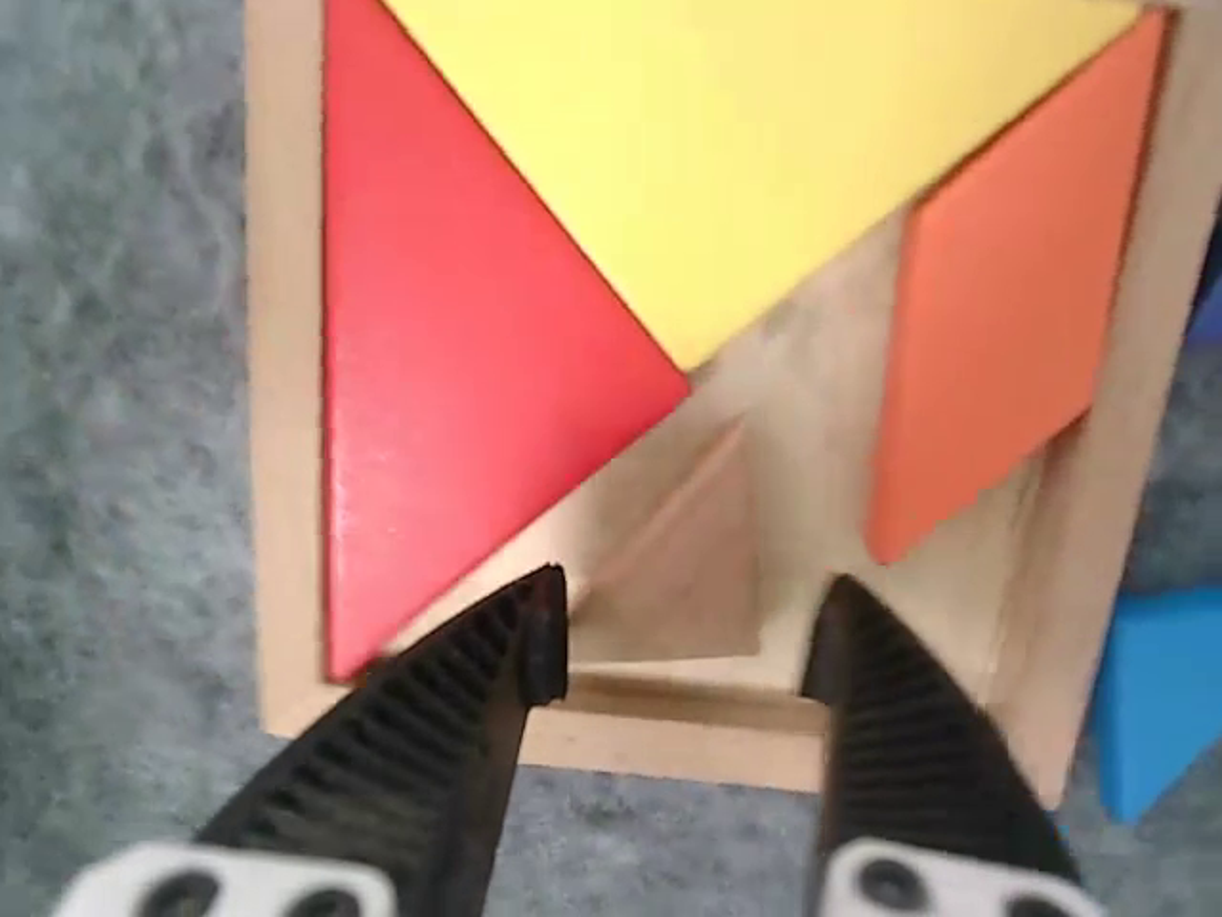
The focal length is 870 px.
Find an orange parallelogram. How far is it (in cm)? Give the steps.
Position in the image: (995, 323)
Endpoints: (902, 262), (1111, 307)
Apparent size = sqrt((1111 - 902)^2 + (307 - 262)^2) = 214 px
Real size: about 2.7 cm
Distance = focal length * real size / apparent size = 870 * 2.7 / 214 = 11.0 cm
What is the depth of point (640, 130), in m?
0.111
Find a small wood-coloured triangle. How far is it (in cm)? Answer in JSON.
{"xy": [680, 574], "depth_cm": 12.9}
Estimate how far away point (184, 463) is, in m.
0.135
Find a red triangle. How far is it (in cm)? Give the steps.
Position in the image: (459, 383)
Endpoints: (325, 341), (653, 341)
Apparent size = 653 - 325 = 328 px
Real size: about 4.6 cm
Distance = focal length * real size / apparent size = 870 * 4.6 / 328 = 12.2 cm
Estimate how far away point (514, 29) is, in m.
0.109
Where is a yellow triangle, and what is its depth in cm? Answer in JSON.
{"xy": [762, 136], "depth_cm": 11.0}
